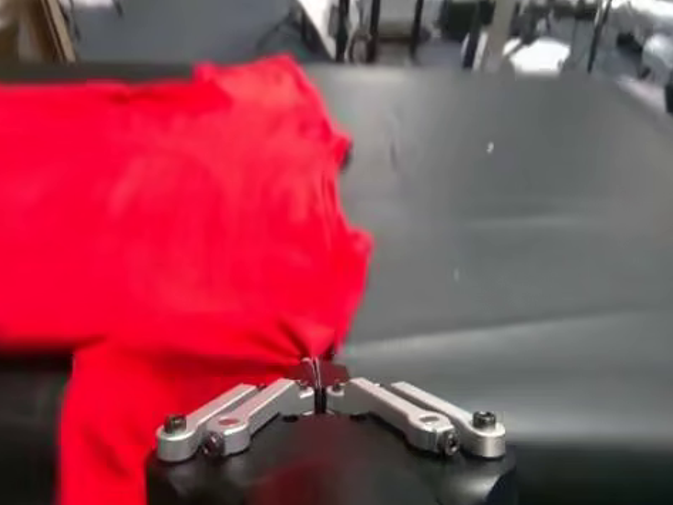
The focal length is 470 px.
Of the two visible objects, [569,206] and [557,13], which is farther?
[557,13]

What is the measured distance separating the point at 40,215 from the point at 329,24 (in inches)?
122.66

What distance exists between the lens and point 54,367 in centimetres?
26.6

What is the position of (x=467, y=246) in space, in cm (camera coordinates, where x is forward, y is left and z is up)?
(39.6, -10.6, 0.5)

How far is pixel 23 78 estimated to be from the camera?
606mm

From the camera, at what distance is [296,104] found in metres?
0.559

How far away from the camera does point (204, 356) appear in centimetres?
26.7

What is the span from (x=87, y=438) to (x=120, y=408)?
0.89 inches

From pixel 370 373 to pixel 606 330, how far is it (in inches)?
6.71

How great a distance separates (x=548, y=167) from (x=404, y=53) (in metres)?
3.018

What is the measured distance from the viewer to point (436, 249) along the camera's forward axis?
1.279 ft

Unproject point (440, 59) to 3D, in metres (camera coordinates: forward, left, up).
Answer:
(3.211, -0.684, 1.291)

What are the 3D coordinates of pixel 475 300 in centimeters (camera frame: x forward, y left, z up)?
(34.8, -9.9, -3.5)

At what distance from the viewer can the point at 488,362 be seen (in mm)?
307

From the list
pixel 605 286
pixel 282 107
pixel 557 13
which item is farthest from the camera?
pixel 557 13

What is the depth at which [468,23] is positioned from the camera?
366.1 centimetres

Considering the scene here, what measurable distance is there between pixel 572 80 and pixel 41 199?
698mm

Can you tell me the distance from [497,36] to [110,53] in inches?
106.00

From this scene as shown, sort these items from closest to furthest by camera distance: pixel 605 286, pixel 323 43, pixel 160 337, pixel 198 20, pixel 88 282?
pixel 160 337 → pixel 88 282 → pixel 605 286 → pixel 323 43 → pixel 198 20

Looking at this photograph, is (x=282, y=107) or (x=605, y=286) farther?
(x=282, y=107)

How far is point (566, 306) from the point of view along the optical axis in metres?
0.350

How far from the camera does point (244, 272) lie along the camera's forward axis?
33.3cm

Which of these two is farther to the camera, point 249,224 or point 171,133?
point 171,133
